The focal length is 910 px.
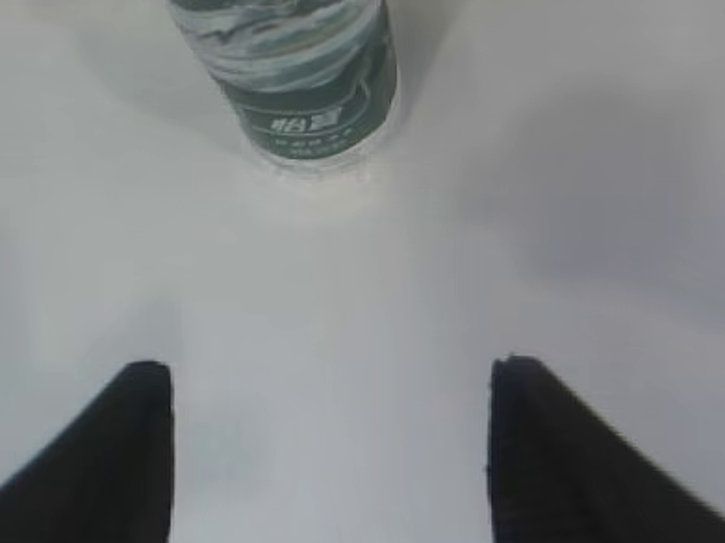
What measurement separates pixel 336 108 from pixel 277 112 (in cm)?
1.9

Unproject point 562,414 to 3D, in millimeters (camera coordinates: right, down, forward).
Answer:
(22, 15, 103)

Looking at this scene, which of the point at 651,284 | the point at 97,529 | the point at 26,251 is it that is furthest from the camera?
the point at 26,251

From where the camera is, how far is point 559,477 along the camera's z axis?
0.093 m

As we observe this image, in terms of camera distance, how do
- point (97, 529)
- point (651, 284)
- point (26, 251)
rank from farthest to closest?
point (26, 251), point (651, 284), point (97, 529)

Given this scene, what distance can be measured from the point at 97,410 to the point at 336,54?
16.9 centimetres

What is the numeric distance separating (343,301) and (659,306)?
0.105 meters

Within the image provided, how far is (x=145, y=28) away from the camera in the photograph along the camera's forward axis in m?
0.363

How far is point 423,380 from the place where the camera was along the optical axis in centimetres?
31.3

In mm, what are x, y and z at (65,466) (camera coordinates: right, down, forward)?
(-29, 19, 90)

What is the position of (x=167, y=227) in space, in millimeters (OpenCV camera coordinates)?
(-73, -17, 339)

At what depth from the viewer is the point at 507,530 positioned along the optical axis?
11.3cm

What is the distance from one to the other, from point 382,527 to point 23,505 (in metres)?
0.230

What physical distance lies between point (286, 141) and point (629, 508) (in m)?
0.226

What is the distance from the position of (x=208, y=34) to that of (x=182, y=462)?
15.1 cm

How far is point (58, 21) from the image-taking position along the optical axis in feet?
1.214

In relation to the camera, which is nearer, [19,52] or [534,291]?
[534,291]

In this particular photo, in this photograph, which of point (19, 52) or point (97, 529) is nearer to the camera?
point (97, 529)

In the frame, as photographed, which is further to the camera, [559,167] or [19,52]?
[19,52]

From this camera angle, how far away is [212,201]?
0.340 m

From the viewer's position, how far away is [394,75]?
306mm

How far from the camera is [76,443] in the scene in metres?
0.095

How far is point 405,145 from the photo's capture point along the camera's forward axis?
1.104 ft
